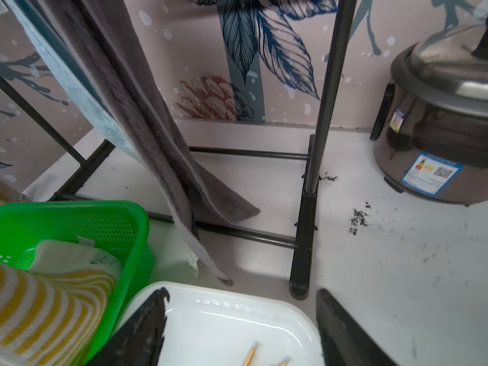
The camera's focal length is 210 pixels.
left/right distance from the fingertips to the striped towel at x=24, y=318
A rough figure will do. Reply in plain English.
Answer: It's 18 cm to the left.
Forward distance along the gripper's pointing direction, fingertips to the striped towel? A rough figure will do. Reply in plain English.
Answer: The striped towel is 4 cm ahead.
To point my fingers straight at the striped towel, up or down in my image? Reply in plain English.
Answer: Needs to go down.
